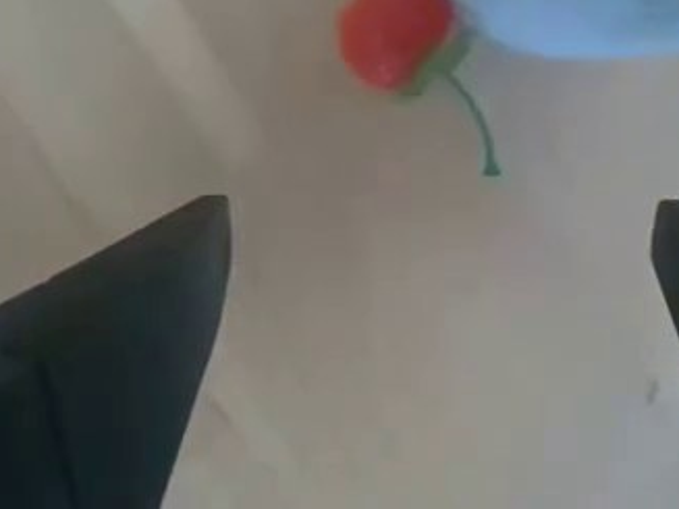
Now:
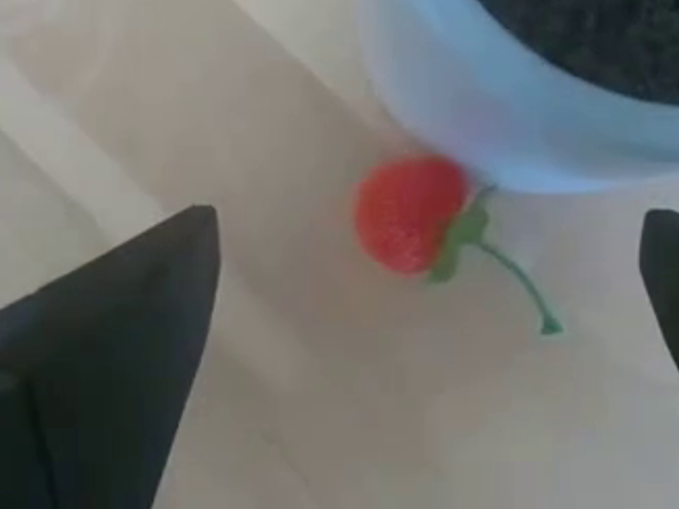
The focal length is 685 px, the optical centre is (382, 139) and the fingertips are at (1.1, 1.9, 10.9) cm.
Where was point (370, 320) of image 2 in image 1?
[330, 121]
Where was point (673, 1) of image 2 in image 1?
out of view
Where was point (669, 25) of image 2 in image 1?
out of view
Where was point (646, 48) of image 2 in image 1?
out of view
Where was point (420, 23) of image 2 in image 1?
out of view
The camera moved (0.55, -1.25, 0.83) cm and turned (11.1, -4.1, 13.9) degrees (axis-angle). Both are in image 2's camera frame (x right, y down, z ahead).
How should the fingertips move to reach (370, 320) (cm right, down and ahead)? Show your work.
Same point in image 1: (330, 121)
Lens distortion: small
Without the rotation = (330, 121) rotated by (-11.1, 4.1, -13.9) degrees = (392, 261)
Parallax in y = 261 - 320 = -59 px
Pixels from centre = 261 - 139 = 122 px
Depth = (focal length · move down - pixels from centre · move ahead) / parallax = (685 · (-1.25) - 122 · 0.83) / (-59) = (-856.25 - 101.26) / (-59) = -957.51 / (-59) = 16.2 cm
Right of the camera = (x - centre x) · depth / focal length = (370 - 382) · 16.2 / 685 = -0.3 cm
Down from the camera = (y - centre y) · depth / focal length = (320 - 139) · 16.2 / 685 = 4.3 cm
From the fingertips = (right, down, depth) - fingertips = (-0.3, 4.3, 16.2) - (1.1, 1.9, 10.9) = (-1.4, 2.4, 5.3) cm
If I closed now, would that point be between the fingertips? no
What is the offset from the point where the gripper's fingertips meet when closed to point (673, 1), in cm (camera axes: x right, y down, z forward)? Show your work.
Same point in image 1: out of view, so can't triangulate
Depth by eye ≈ 9.8 cm
Right of the camera = (x - centre x) · depth / focal length = (673 - 382) · 9.8 / 685 = 4.2 cm
Down from the camera = (y - centre y) · depth / focal length = (1 - 139) · 9.8 / 685 = -2.0 cm
From the fingertips = (right, down, depth) - fingertips = (4.2, -2.0, 9.8) - (1.1, 1.9, 10.9) = (3.1, -3.9, -1.1) cm
If I closed now, would that point be between the fingertips? no
